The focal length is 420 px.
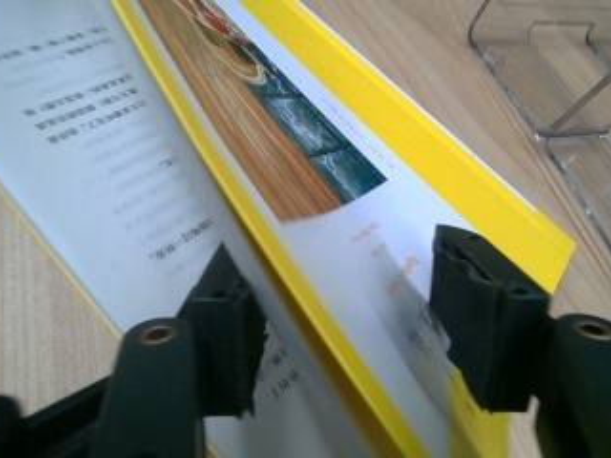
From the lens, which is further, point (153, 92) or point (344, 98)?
point (344, 98)

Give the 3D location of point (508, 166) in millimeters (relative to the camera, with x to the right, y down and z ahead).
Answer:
(97, -30, 195)

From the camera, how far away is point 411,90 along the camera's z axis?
20.3 centimetres

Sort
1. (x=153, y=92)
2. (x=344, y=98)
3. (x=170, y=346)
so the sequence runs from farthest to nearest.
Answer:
(x=344, y=98)
(x=153, y=92)
(x=170, y=346)

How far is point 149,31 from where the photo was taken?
0.463ft

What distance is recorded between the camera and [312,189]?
0.418 feet

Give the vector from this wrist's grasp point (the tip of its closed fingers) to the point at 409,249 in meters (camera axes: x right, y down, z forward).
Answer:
(0.023, 0.000, 0.027)

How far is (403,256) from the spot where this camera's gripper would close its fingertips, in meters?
0.030

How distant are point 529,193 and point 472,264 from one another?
131 mm

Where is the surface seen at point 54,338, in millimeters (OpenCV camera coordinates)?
(-70, 31, 117)

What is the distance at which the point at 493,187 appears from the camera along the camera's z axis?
0.591 ft

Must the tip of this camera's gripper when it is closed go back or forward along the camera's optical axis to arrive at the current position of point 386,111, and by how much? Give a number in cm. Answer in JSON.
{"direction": "forward", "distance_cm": 6.9}

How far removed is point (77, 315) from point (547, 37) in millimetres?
302

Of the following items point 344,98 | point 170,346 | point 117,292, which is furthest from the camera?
point 344,98

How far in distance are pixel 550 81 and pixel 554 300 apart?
0.466 feet

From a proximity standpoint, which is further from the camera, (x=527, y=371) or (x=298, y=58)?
(x=298, y=58)

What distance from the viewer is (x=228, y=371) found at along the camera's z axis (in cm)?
7.1

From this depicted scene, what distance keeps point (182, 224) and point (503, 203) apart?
5.31 inches

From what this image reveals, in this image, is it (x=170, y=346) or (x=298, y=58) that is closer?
(x=170, y=346)

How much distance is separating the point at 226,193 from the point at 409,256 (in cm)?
6.5

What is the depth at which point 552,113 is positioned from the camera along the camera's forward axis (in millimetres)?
222

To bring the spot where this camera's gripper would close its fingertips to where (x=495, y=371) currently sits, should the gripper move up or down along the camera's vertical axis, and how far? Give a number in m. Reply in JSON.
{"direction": "down", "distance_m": 0.019}

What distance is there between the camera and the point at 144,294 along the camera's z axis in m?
0.102

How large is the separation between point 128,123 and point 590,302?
190mm

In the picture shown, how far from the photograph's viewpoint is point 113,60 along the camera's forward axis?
14.7 centimetres

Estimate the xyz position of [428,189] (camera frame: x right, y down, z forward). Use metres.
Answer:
(0.049, -0.016, 0.165)

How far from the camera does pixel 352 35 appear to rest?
0.212 m
